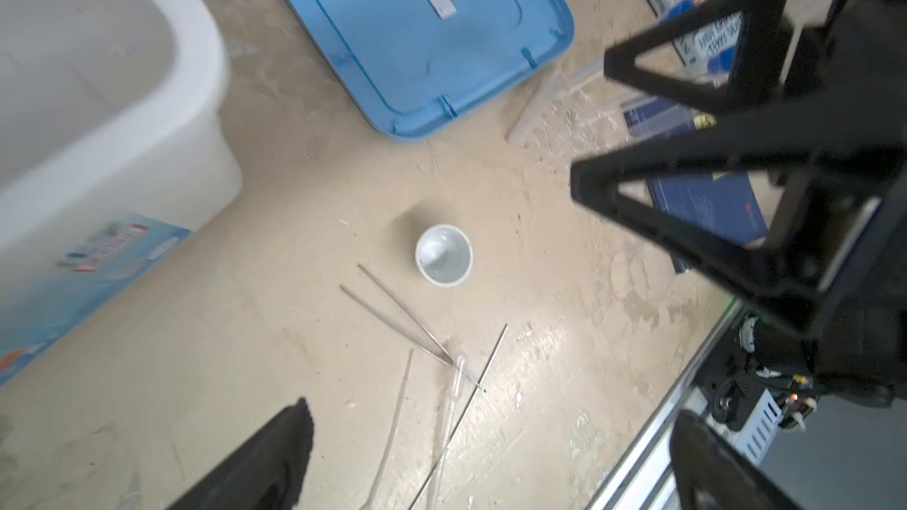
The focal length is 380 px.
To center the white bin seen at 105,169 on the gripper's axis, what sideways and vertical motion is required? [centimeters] 11.8 centimeters to the left, 4.7 centimeters up
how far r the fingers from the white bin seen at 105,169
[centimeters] about 13.6 centimeters
